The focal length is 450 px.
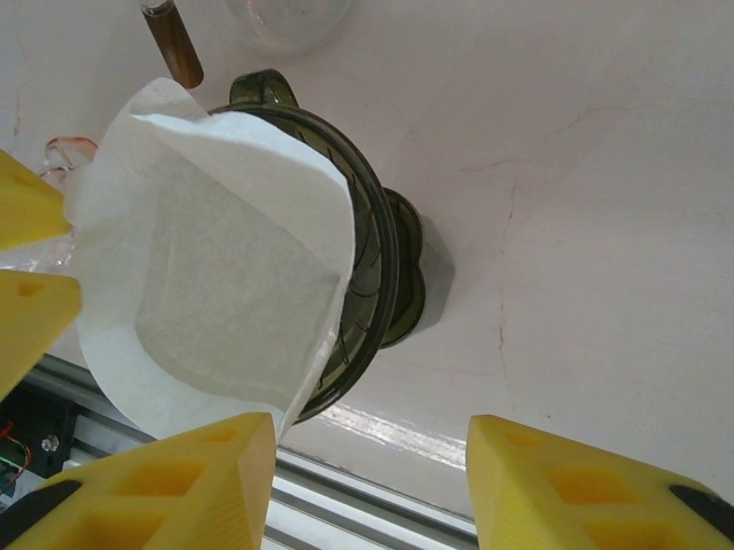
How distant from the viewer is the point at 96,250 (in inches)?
5.83

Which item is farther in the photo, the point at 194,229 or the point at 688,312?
the point at 688,312

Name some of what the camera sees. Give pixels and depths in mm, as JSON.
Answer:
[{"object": "filter", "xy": [218, 275], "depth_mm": 164}, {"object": "dripper", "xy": [384, 275], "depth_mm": 130}]

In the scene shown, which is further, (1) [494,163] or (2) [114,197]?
(1) [494,163]

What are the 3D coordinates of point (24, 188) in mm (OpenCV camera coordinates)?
(-104, -26, 136)

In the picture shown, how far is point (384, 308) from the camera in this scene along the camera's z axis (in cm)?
12.9

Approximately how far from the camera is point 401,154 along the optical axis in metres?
0.31

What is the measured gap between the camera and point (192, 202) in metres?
0.16

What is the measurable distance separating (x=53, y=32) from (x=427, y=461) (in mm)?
494

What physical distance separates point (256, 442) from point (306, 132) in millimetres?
97

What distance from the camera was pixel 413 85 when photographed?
0.30 meters

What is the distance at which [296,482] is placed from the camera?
1.060 ft

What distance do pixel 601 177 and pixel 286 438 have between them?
272 mm

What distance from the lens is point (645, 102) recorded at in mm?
260

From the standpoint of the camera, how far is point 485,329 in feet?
0.94

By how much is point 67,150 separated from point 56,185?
4.9cm

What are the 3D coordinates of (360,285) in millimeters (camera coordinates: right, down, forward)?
(-1, 3, 132)

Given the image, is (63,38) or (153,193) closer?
(153,193)
